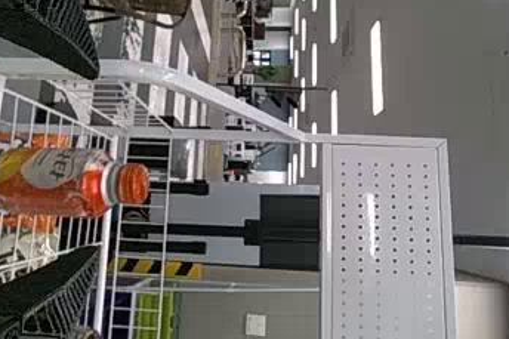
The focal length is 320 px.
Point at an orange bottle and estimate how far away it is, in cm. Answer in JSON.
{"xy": [61, 181], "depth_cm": 27.2}
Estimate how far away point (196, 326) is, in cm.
204.0
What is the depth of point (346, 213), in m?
0.486
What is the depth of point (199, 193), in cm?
168.2
